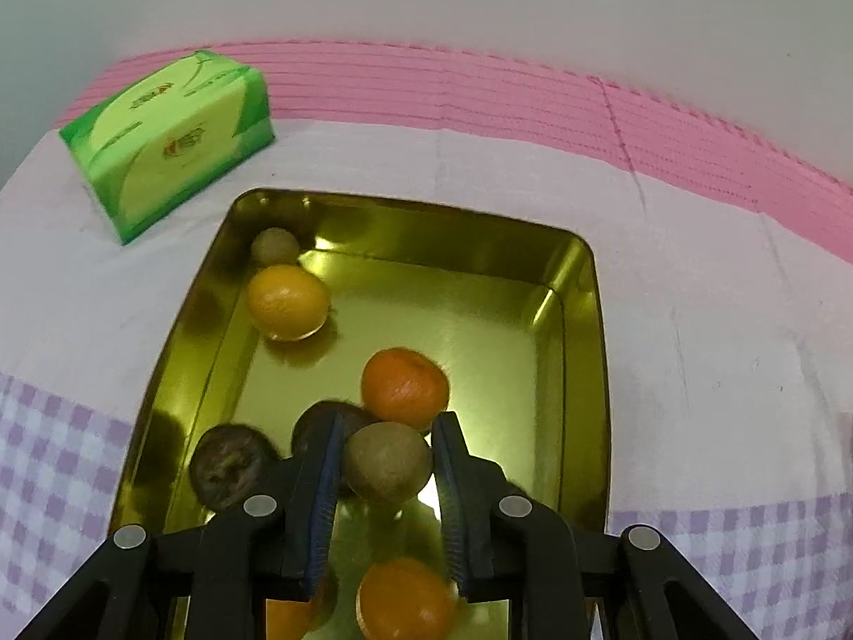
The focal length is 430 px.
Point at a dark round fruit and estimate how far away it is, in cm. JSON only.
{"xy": [232, 457], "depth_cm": 15.8}
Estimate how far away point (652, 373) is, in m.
0.20
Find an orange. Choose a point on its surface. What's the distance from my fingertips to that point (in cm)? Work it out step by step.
Where the fingertips would meet: at (383, 422), depth ≈ 13.1 cm
Orange: at (404, 388), depth ≈ 16.8 cm
Forward = object depth - fingertip depth = 16.8 - 13.1 = 3.7 cm
Right of the fingertips ≈ 0.8 cm
Down from the fingertips ≈ -0.4 cm
Straight-line distance = √(forward² + right² + down²) = √(3.7² + 0.8² + (-0.4)²) = 3.8 cm
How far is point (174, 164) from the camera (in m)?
0.24
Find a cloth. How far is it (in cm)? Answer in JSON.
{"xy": [736, 340], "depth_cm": 21.3}
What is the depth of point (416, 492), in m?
0.11
